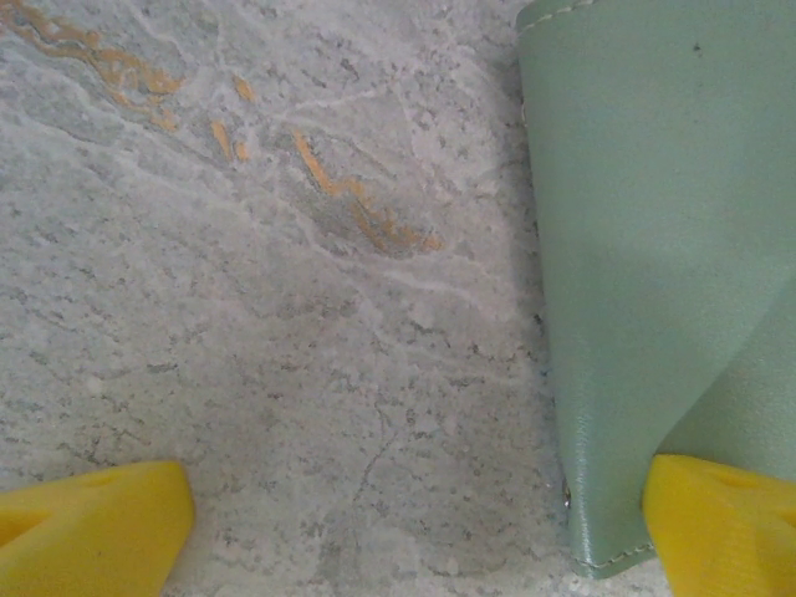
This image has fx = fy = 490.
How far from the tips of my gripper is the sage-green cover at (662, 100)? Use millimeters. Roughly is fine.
Distance is 78 millimetres.
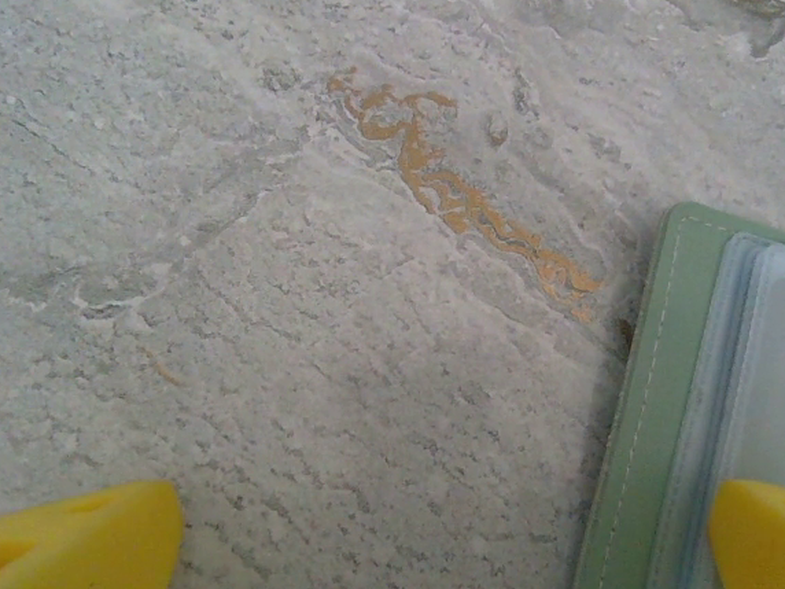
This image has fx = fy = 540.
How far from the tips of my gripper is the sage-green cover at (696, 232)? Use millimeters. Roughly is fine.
Distance is 71 millimetres.
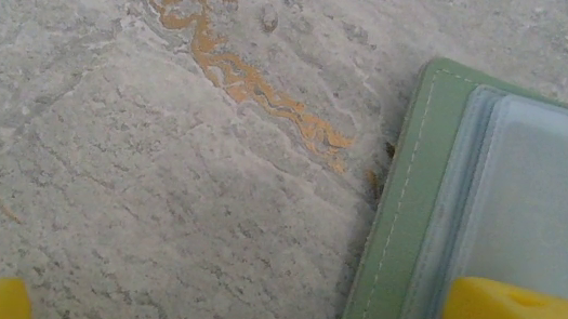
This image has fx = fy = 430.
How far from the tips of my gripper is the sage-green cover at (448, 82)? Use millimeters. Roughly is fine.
Distance is 74 millimetres.
